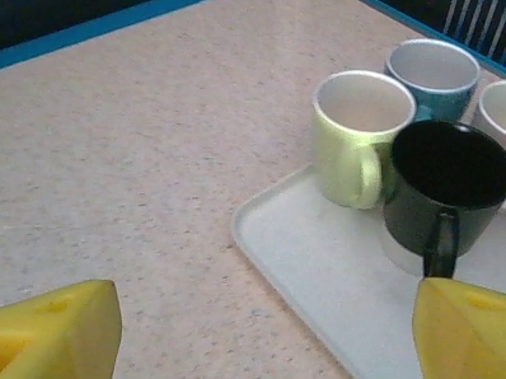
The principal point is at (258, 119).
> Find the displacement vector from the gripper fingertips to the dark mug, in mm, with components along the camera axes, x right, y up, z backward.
153, -11, -296
